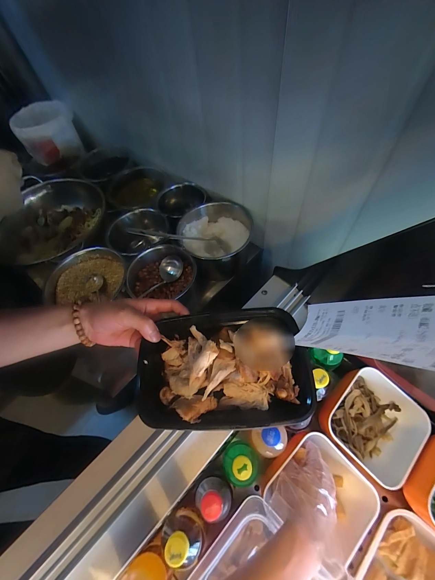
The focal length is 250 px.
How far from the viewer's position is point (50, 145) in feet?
2.88

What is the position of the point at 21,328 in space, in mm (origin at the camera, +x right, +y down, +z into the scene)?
(-271, 54, 341)

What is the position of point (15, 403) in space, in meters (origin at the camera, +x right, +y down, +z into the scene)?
(-0.589, 0.330, 0.717)

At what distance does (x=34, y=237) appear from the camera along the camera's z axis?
0.73 m

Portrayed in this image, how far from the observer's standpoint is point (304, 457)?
16.28 inches

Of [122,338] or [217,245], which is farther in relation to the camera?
[217,245]

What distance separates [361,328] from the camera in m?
0.17

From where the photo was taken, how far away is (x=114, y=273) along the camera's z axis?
23.38 inches

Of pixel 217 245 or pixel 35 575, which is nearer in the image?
pixel 35 575

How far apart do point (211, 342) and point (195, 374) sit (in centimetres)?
4.3

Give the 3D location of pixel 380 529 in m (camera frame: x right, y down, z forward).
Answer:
(0.271, 0.397, 0.409)

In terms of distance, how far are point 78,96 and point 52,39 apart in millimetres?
132

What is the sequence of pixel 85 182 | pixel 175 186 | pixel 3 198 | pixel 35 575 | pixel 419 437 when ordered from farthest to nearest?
pixel 85 182 → pixel 175 186 → pixel 3 198 → pixel 419 437 → pixel 35 575

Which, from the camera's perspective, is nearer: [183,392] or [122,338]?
[183,392]

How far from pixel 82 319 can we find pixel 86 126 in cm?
90.4

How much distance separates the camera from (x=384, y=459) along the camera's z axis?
0.47m

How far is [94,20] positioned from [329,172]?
2.104 feet

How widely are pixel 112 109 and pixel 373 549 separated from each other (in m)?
1.15

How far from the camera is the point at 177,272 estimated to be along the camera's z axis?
1.855 ft

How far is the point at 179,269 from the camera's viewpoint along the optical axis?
0.56 m

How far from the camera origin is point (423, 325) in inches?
5.45

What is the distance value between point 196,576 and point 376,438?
1.235 ft

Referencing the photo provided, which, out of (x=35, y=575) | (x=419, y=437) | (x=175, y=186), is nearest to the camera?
(x=35, y=575)
